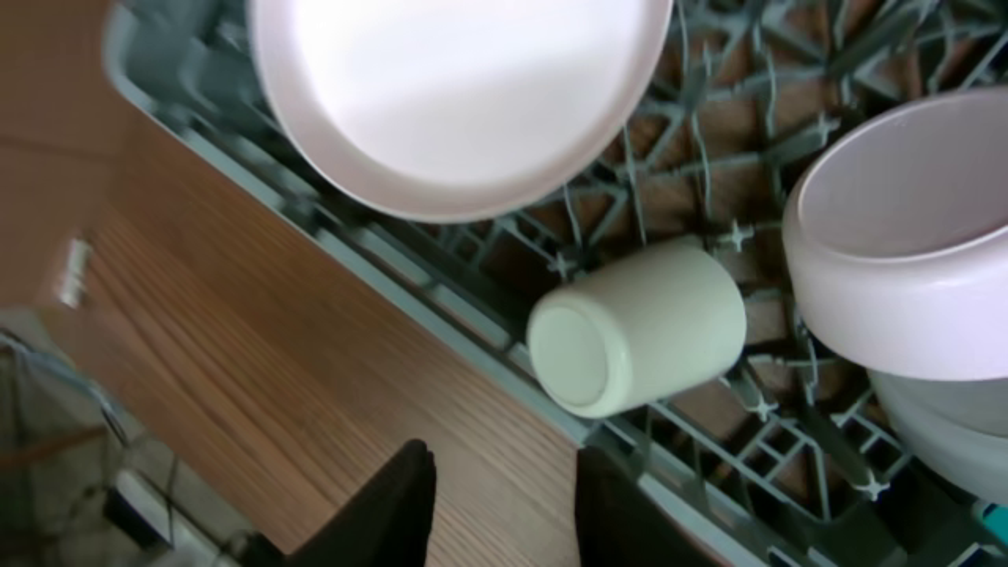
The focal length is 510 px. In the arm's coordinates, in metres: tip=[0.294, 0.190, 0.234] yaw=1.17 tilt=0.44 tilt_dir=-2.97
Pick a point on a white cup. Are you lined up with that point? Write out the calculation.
White cup: at (638, 329)
Going straight down, the gripper lands at: (575, 341)
Gap right in the picture ≈ 0.025 m
Gap up in the picture ≈ 0.006 m
Picture right, in the arm's axes = (cos(yaw), sin(yaw)) = (cos(1.17), sin(1.17)) = (0.390, 0.921)
Picture up, in the arm's axes = (-sin(yaw), cos(yaw)) = (-0.921, 0.390)
Move = gap right * picture right + gap up * picture up = 0.025 * (0.390, 0.921) + 0.006 * (-0.921, 0.390) = (0.004, 0.025) m
New position = tip + move = (0.294, 0.190) + (0.004, 0.025) = (0.298, 0.215) m
Distance to move = sqrt(0.004^2 + 0.025^2) = 0.025 m
Lined up (within 0.02 m)? 0.025 >= 0.02, so no
